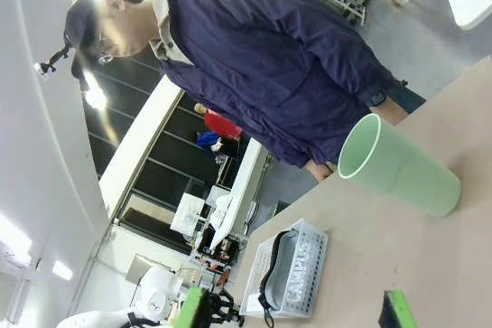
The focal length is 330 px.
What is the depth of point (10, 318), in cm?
230.4
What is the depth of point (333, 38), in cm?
60.5
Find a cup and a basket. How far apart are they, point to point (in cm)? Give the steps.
Cup: pixel (380, 158), depth ≈ 35.1 cm
Basket: pixel (298, 303), depth ≈ 64.4 cm
Offset in the image plane ≈ 27.2 cm
Depth offset = 64.4 − 35.1 = 29.3 cm
Straight-line distance = √(offset in the image plane² + depth offset²) = √(27.2² + 29.3²) = 40.0 cm
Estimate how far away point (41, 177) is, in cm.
273.5
